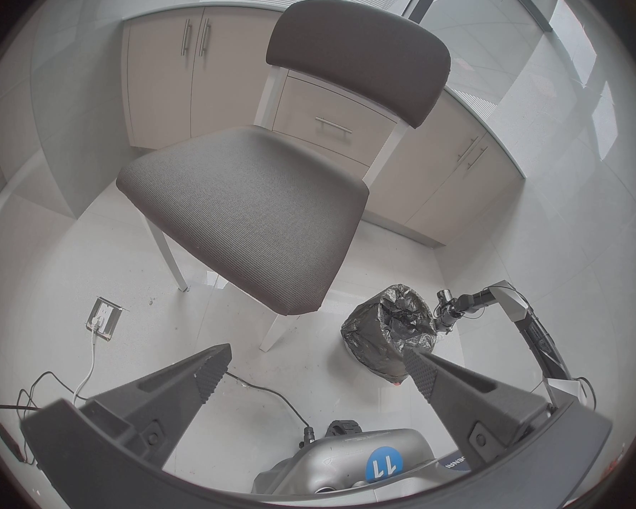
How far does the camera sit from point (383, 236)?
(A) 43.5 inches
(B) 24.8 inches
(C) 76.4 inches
A
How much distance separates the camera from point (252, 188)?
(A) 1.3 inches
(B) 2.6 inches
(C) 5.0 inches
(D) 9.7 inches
D
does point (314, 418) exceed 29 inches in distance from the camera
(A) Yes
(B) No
B
